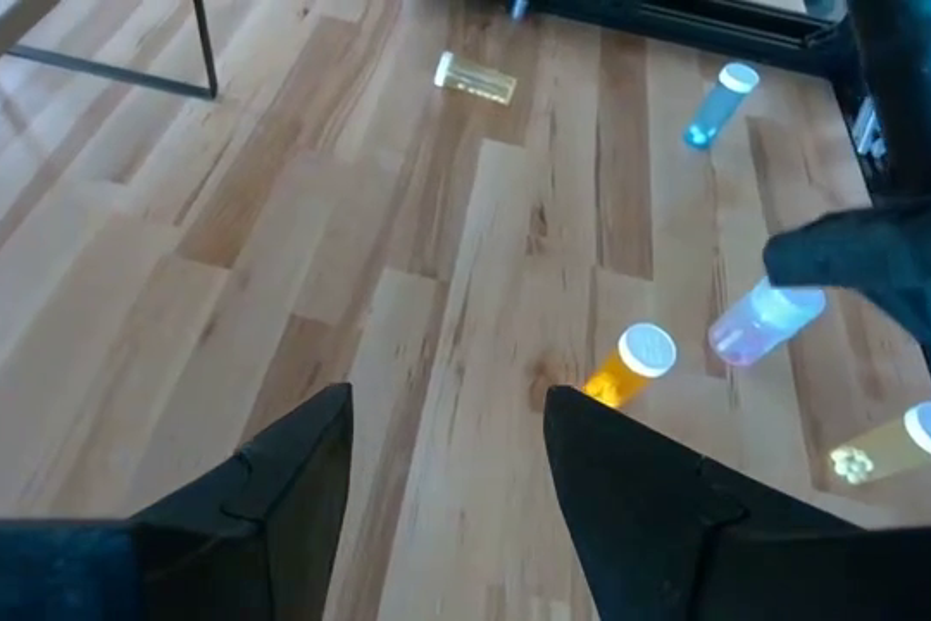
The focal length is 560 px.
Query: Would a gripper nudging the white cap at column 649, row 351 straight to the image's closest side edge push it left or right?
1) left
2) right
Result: 2
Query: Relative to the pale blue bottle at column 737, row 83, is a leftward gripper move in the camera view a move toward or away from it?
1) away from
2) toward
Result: 1
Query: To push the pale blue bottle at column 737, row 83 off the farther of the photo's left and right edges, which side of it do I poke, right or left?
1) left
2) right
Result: 2
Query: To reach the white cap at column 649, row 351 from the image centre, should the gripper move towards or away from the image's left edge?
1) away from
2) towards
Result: 1
